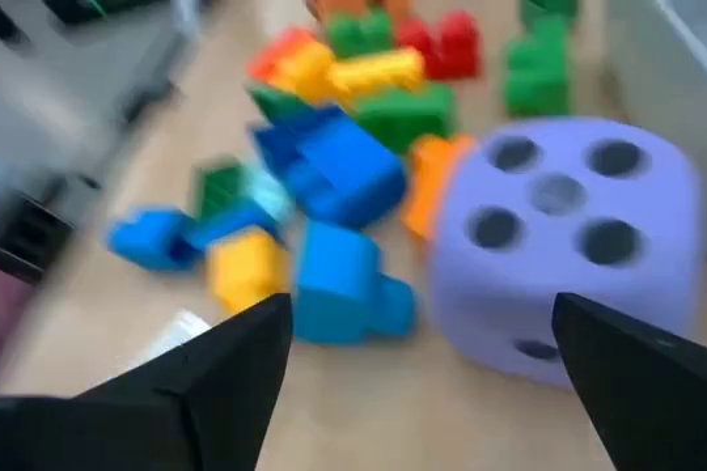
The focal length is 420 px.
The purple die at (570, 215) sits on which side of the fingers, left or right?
Right.
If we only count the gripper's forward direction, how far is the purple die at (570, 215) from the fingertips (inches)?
1.0 in.
